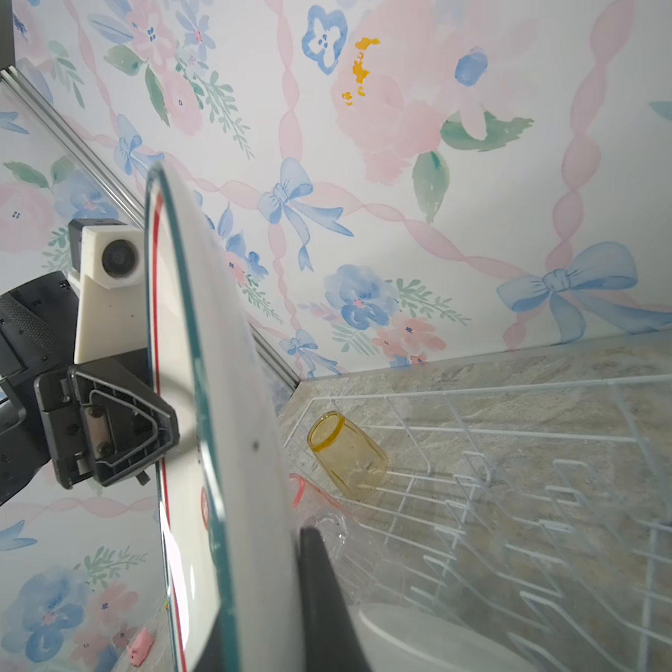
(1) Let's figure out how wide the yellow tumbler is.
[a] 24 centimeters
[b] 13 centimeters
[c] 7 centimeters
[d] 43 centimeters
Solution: c
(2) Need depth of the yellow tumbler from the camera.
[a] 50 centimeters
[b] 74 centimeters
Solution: a
